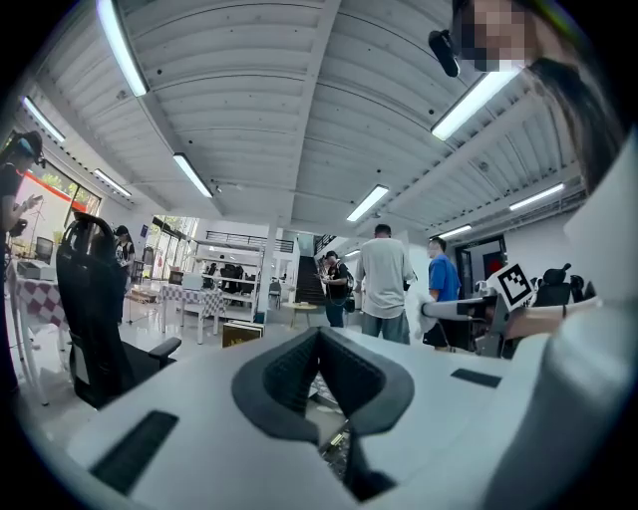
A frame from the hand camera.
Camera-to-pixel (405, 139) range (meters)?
~1.50 metres.
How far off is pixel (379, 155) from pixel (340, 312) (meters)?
~2.50 metres.
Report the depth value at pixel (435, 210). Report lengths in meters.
~2.96 metres.
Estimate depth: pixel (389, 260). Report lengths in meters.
~1.33 metres.
